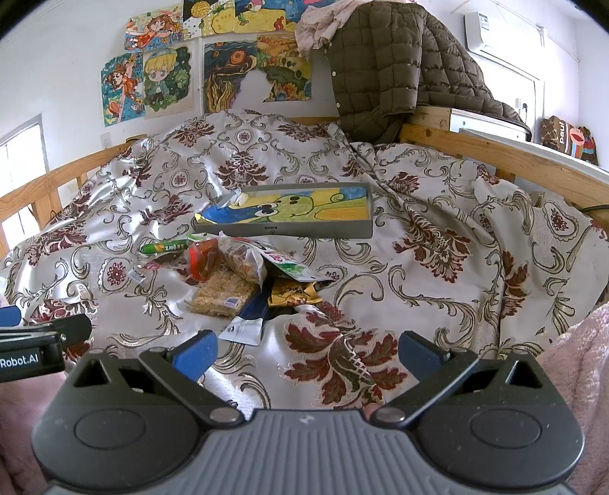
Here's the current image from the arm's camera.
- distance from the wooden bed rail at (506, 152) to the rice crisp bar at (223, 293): 60.9 cm.
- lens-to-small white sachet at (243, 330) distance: 29.1 cm.
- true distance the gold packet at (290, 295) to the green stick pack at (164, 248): 28.4 cm.
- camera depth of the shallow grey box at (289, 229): 50.2 cm.
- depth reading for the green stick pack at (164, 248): 47.1 cm.
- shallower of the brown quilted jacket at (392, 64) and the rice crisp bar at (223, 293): The rice crisp bar.
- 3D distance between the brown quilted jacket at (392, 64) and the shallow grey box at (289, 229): 71.9 cm.
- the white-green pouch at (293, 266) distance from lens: 38.9 cm.
